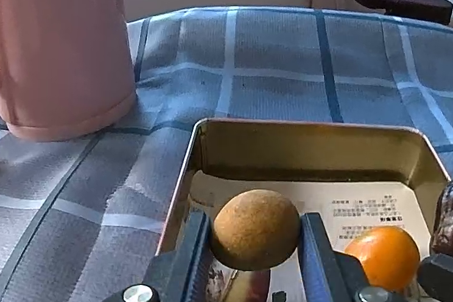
Which half of the frame is the worse place to drop a tool that must not touch the pink kettle, left or right?
Options: left | right
left

After rotating the image 180 degrees, would the pink kettle be shown higher than the round brown fruit at (259, 228)?
Options: yes | no
no

If this photo were rotated 180 degrees, would the orange at (387, 252) end up to the left or right of the pink kettle?
Options: left | right
left

If x increases rightward in the image, is the image x of the orange at (387, 252) minus the image x of the round brown fruit at (259, 228) negative or positive?
Options: negative | positive
positive

